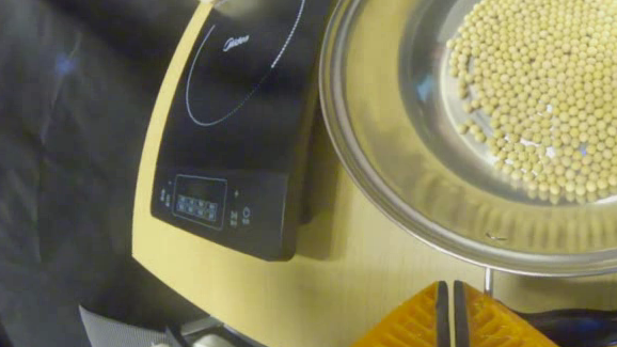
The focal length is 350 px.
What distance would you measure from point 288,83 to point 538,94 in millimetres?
189

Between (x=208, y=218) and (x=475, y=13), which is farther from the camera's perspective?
(x=208, y=218)

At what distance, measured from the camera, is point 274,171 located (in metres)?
0.26

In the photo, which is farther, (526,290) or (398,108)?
(398,108)

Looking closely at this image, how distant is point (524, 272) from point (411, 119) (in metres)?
0.14

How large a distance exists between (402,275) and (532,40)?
0.703ft

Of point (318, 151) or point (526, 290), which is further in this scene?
point (318, 151)

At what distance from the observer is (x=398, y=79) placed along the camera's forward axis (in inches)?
8.77

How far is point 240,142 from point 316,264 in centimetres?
13.3

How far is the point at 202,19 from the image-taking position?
600mm

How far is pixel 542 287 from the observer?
163 mm

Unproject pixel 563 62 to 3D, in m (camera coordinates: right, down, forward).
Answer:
(0.155, -0.082, 0.162)

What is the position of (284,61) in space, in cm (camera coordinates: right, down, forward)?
(-2.6, -10.5, 28.3)

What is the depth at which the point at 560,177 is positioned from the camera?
156 mm

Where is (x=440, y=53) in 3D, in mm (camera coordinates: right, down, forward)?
(91, -100, 223)

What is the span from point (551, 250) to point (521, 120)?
103 mm

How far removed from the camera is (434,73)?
223mm

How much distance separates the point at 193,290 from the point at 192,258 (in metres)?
0.05

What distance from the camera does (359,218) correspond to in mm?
270

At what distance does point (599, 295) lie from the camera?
0.14 m

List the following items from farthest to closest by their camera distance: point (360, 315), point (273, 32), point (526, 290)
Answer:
point (273, 32) > point (360, 315) > point (526, 290)

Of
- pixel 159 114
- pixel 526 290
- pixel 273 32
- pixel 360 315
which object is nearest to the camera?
pixel 526 290

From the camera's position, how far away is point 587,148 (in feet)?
0.48
